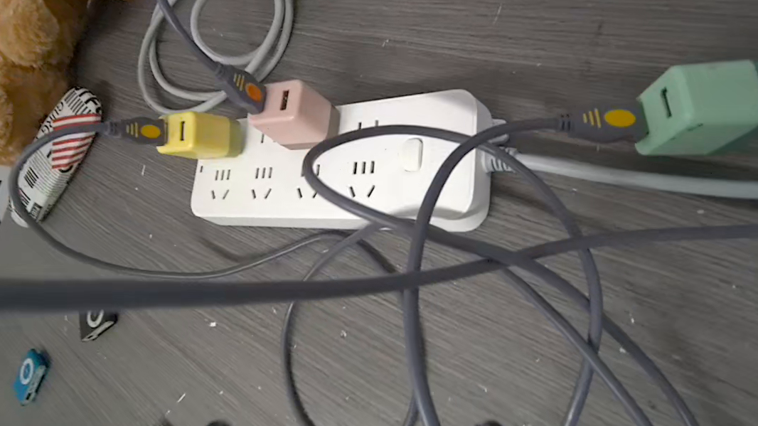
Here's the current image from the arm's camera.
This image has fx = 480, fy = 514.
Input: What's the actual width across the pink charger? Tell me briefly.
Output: The width of the pink charger is 43mm.
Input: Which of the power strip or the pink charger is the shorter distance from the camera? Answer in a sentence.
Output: Of the power strip and the pink charger, nearest the camera position is the pink charger.
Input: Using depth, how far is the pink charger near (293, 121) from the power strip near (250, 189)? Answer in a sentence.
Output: Measured point to point, the pink charger near (293, 121) and the power strip near (250, 189) are 84mm apart.
